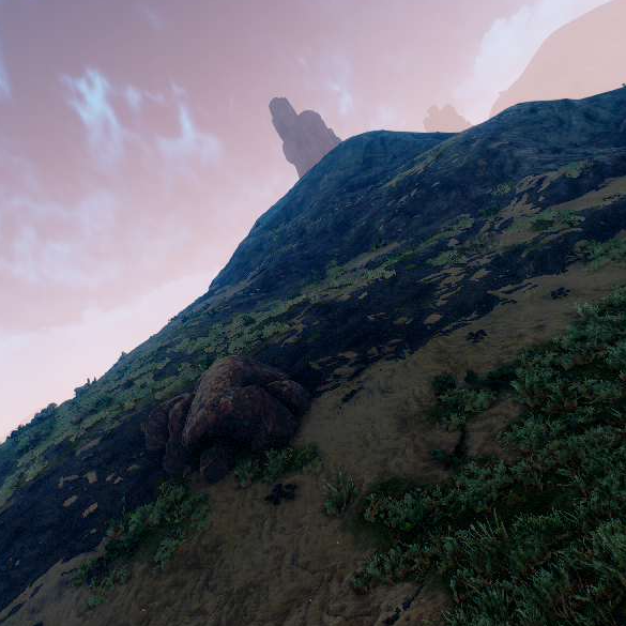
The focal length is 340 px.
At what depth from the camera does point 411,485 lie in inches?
219

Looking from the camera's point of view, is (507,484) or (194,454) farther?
(194,454)

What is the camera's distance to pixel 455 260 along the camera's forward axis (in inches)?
595

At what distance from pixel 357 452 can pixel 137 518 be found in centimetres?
599

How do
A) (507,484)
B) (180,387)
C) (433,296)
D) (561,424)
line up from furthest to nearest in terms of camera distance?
(180,387)
(433,296)
(561,424)
(507,484)

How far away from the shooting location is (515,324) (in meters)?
9.77

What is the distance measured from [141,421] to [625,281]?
15.9m

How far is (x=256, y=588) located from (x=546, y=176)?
21.3m

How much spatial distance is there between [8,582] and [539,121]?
36.2 m

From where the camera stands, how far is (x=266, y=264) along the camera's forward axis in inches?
1238

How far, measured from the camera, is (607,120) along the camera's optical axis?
80.4 ft

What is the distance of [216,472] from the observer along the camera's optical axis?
9234 millimetres

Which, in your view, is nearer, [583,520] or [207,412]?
[583,520]

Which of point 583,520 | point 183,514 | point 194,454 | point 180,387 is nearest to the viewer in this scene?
point 583,520

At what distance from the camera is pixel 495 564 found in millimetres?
2869

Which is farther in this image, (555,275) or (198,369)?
(198,369)

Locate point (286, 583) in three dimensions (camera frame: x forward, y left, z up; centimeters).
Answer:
(490, 39, -387)

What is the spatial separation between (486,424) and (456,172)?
21286 mm

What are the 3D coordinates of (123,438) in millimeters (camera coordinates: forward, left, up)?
(12434, 7013, -4617)

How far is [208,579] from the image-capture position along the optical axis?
6.11 m

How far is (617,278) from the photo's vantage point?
930 cm

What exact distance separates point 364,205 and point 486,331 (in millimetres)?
21337

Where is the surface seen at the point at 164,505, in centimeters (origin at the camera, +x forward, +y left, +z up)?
(900, 397, -512)
